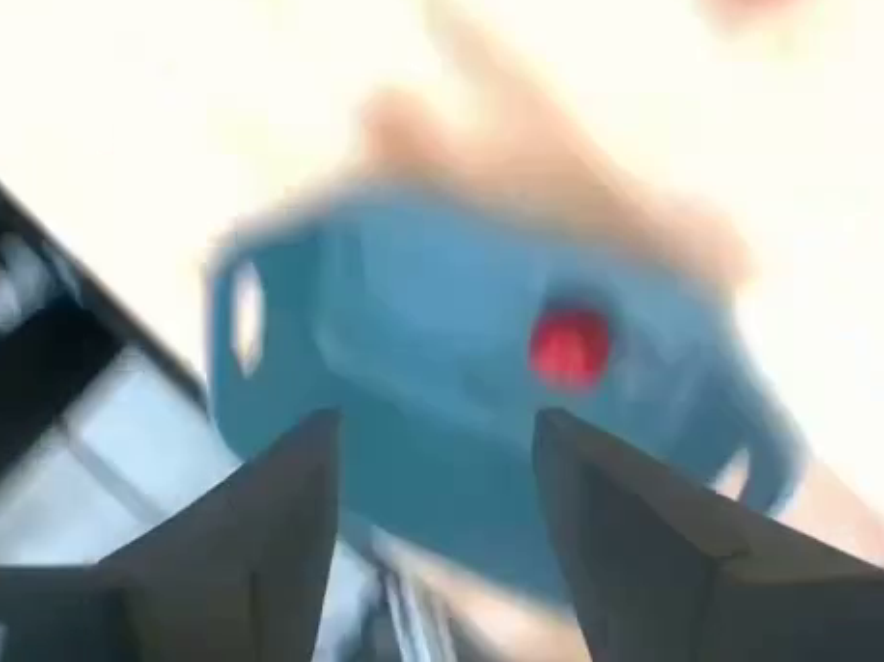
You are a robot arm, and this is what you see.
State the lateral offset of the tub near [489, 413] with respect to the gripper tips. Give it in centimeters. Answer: right by 2.8 cm
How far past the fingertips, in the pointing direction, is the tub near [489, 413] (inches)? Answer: 4.4 in
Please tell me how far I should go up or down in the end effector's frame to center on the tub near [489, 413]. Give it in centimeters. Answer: down by 6.0 cm
